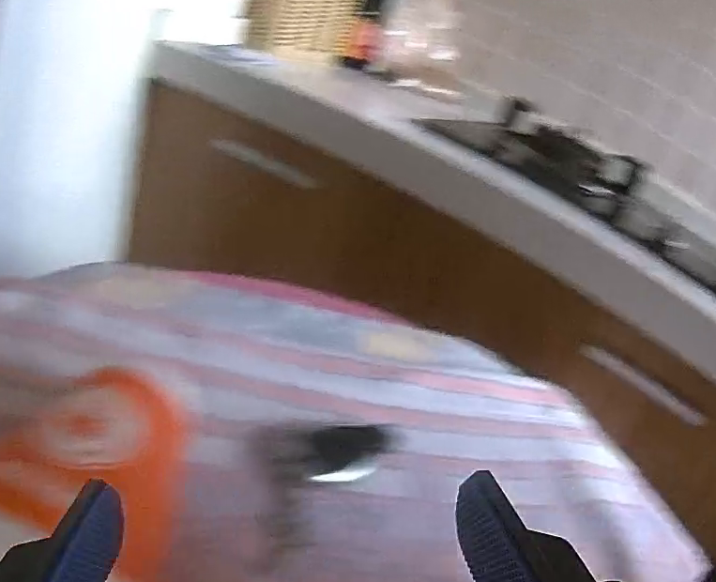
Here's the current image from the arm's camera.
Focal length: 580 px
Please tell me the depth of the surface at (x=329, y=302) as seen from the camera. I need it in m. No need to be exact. 0.45 m
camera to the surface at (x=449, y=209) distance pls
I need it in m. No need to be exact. 0.56 m
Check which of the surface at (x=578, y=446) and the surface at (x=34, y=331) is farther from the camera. The surface at (x=578, y=446)
